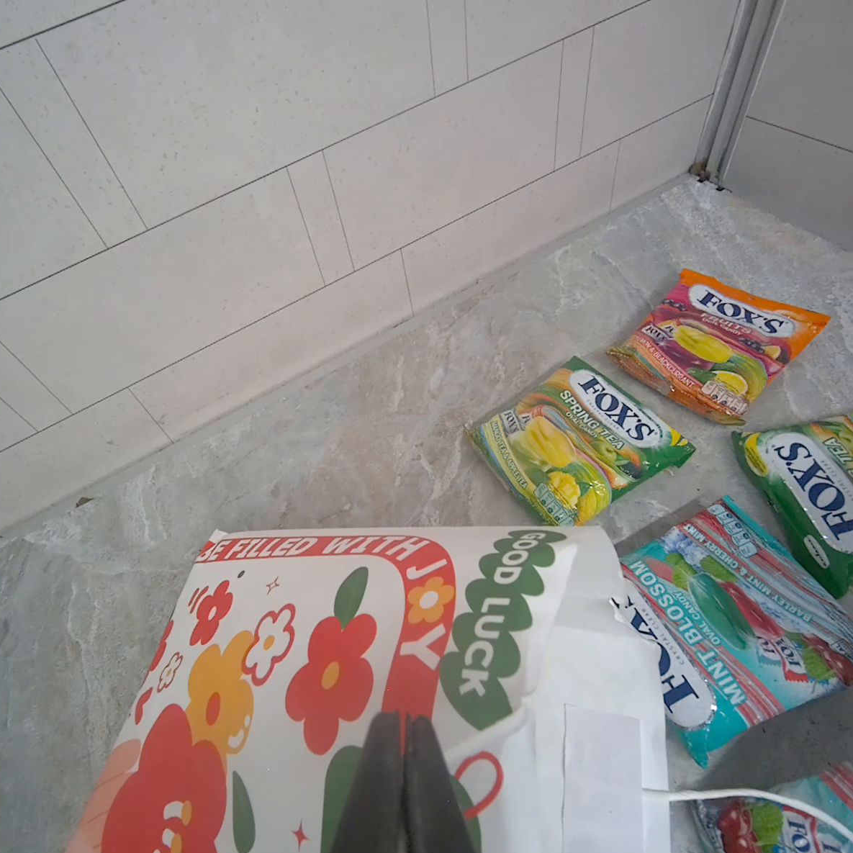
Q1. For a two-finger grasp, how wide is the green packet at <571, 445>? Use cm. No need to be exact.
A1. 14 cm

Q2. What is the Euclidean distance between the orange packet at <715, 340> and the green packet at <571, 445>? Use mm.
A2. 174 mm

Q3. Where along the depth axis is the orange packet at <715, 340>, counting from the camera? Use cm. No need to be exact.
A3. 44 cm

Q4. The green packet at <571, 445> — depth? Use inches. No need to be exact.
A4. 16 in

